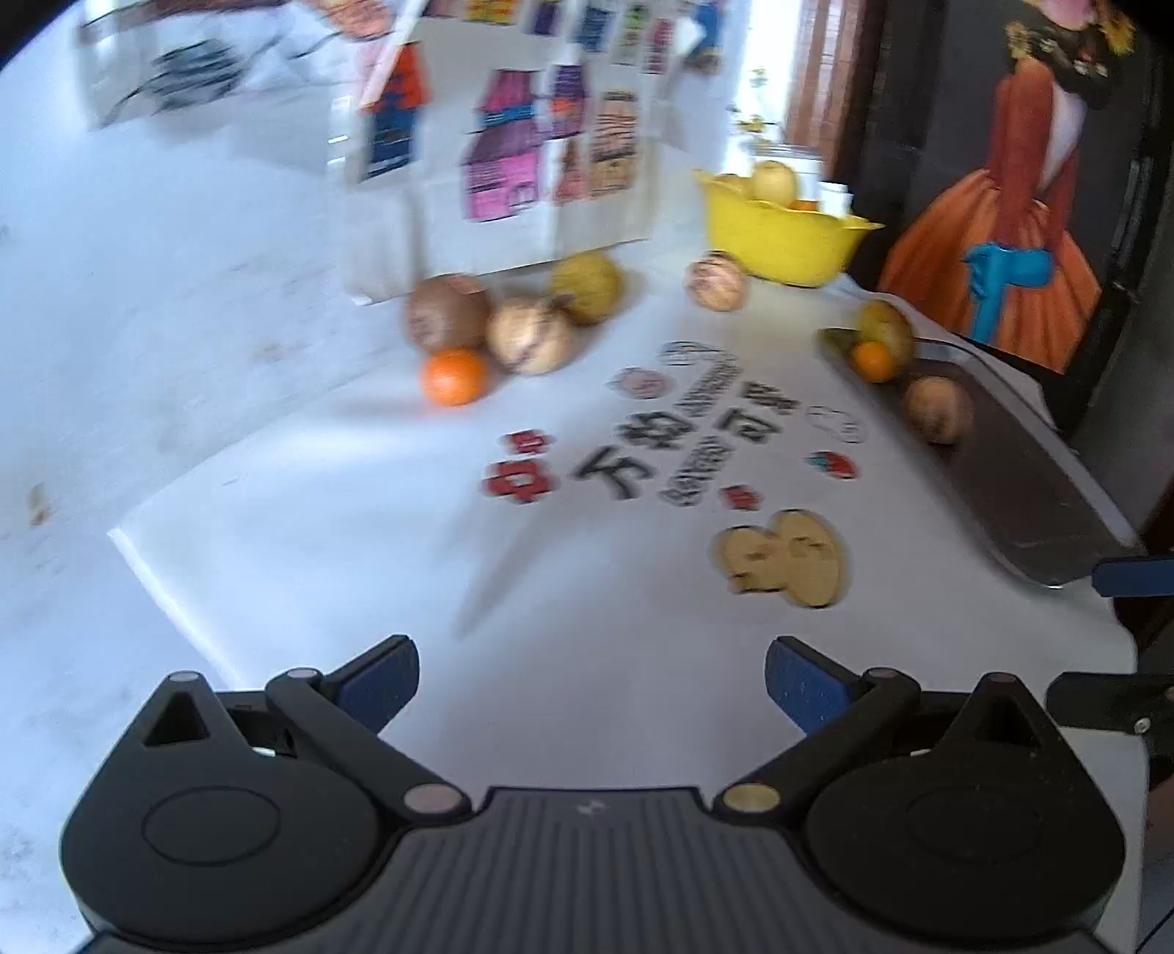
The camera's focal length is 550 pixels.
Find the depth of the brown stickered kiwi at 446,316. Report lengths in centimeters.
29.3
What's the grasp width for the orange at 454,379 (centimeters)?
3.6
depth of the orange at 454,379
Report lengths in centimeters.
27.5
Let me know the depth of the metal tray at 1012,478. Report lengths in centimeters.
31.2
